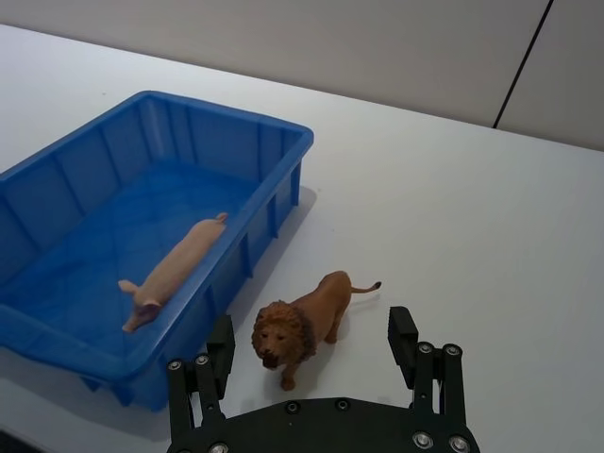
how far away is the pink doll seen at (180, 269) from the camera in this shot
Relative to the camera, the pink doll seen at (180, 269) sits at a depth of 23.4 cm.
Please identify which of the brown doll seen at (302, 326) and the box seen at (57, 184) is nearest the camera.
Out of the brown doll seen at (302, 326) and the box seen at (57, 184), closest to the camera is the brown doll.
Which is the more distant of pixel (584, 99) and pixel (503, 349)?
Of pixel (584, 99) and pixel (503, 349), the one sitting further away is pixel (584, 99).
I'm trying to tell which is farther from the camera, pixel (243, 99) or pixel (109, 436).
Between pixel (243, 99) and pixel (109, 436), the one lying at greater depth is pixel (243, 99).
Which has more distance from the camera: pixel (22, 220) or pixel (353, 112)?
Of pixel (353, 112) and pixel (22, 220), the camera is farther from pixel (353, 112).
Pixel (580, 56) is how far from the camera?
The camera is separated from pixel (580, 56) by 40.7 cm.
